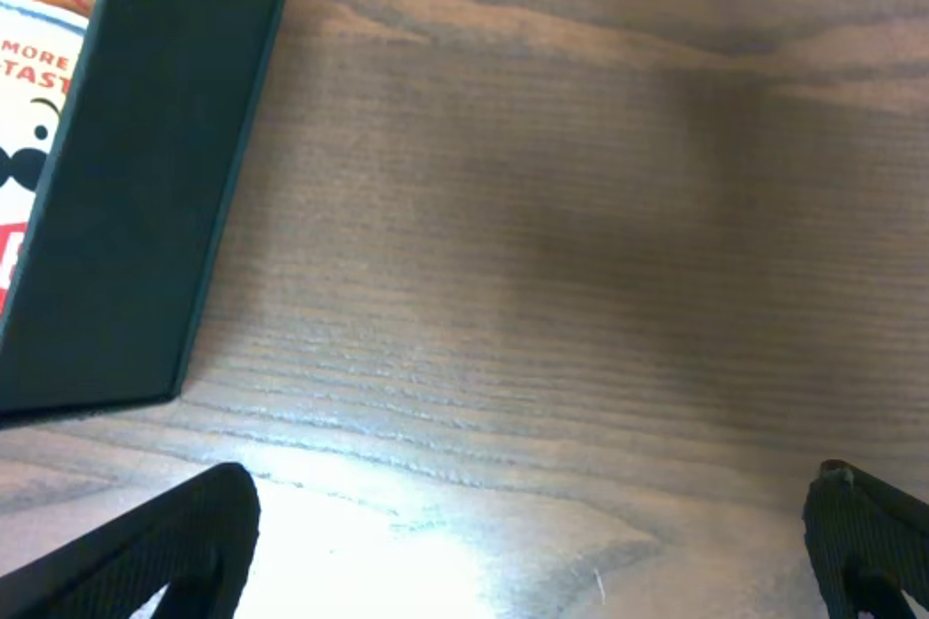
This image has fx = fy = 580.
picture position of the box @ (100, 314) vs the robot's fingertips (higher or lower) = higher
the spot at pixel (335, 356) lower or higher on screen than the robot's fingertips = higher
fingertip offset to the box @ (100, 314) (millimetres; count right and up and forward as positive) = [-114, 3, 65]
